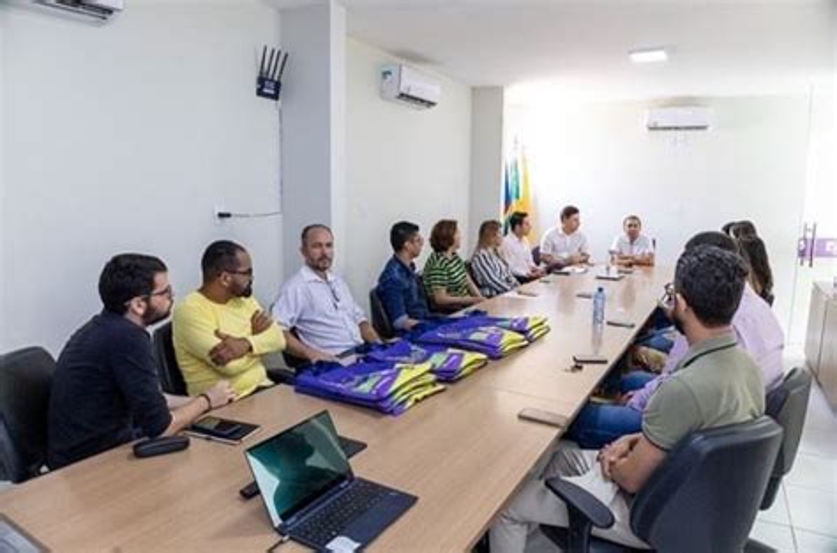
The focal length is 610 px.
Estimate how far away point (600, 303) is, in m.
3.197
